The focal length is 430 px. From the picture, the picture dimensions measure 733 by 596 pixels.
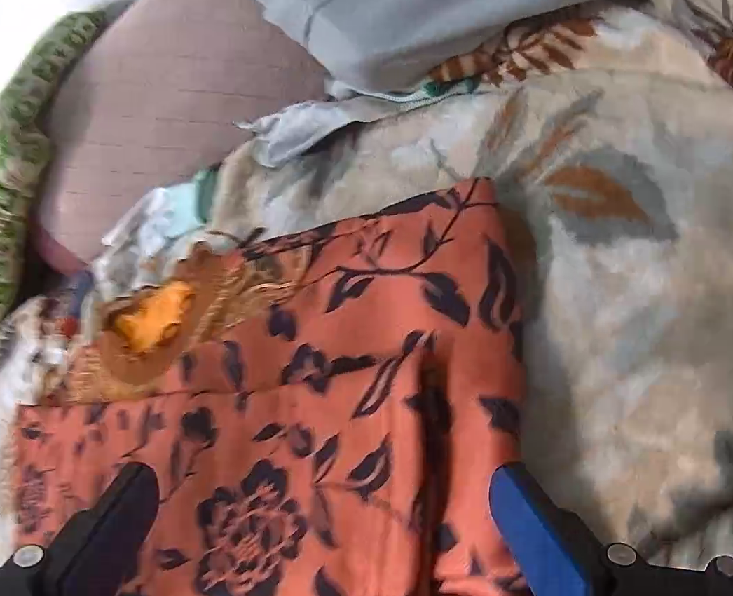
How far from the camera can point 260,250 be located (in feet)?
0.90

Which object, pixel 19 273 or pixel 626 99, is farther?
pixel 19 273

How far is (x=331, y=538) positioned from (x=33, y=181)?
1.673ft

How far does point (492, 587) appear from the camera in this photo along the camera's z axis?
0.12 metres

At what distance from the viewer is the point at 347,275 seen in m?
0.22

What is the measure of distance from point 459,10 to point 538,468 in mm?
227

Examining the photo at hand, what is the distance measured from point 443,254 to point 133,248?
1.121 ft

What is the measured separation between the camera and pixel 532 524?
0.269 ft

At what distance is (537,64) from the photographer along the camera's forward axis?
0.23 m

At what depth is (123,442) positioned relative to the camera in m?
0.25

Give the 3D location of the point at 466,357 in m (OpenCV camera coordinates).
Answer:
(0.040, 0.023, 0.167)

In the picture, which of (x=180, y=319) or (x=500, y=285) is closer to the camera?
(x=500, y=285)

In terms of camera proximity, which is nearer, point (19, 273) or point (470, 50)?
point (470, 50)

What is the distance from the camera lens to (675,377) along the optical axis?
0.13 m

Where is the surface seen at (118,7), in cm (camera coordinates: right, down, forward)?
(-37.6, -48.6, 49.0)

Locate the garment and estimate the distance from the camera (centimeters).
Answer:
(312, 407), 19.0 centimeters

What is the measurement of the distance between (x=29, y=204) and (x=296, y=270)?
1.376ft

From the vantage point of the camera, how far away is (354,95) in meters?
0.29
